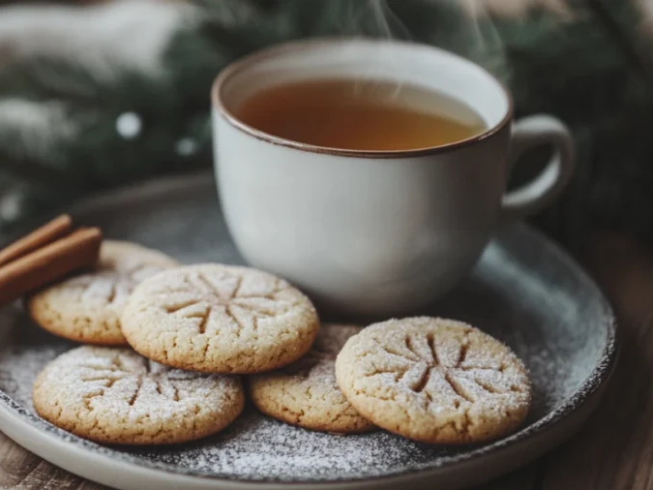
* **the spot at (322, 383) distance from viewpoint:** 424 millimetres
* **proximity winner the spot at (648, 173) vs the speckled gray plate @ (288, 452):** the speckled gray plate @ (288, 452)
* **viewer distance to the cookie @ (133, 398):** 414 millimetres
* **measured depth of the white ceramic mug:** 434 millimetres
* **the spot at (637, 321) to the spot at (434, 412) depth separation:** 88 millimetres
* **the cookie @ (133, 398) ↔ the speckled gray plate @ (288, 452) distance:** 50 millimetres
